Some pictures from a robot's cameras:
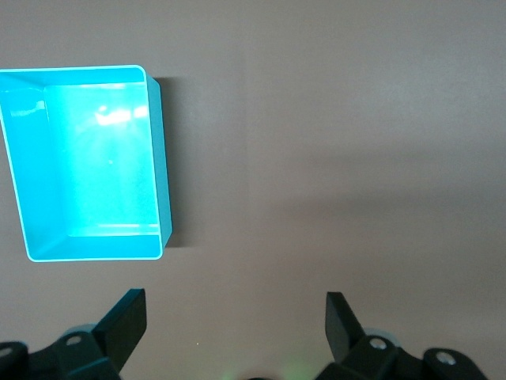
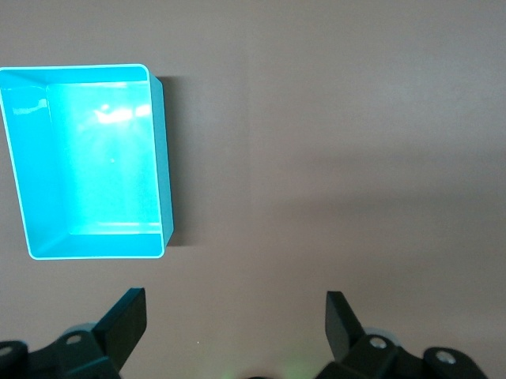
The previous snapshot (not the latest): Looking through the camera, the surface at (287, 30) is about 0.548 meters away.
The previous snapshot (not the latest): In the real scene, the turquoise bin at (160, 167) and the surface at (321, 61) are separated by 0.351 meters, point to point.
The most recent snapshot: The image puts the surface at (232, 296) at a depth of 0.659 meters.
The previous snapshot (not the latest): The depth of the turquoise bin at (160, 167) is 0.560 meters.
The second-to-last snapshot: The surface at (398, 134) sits 0.586 meters from the camera.
